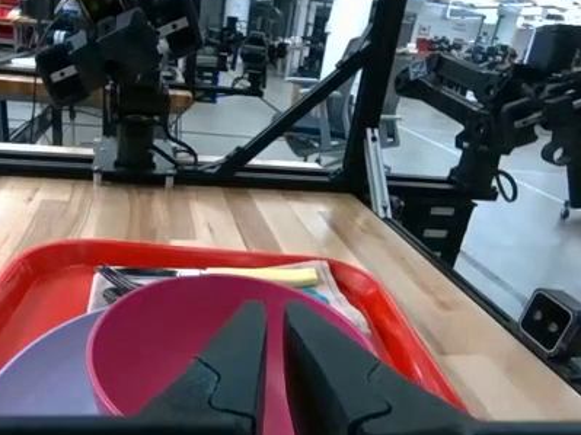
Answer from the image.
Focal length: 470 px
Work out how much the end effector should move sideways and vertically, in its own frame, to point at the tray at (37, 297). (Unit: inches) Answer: 7.3 in left and 5.1 in down
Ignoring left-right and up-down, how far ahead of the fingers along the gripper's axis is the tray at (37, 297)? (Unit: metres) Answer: 0.276 m
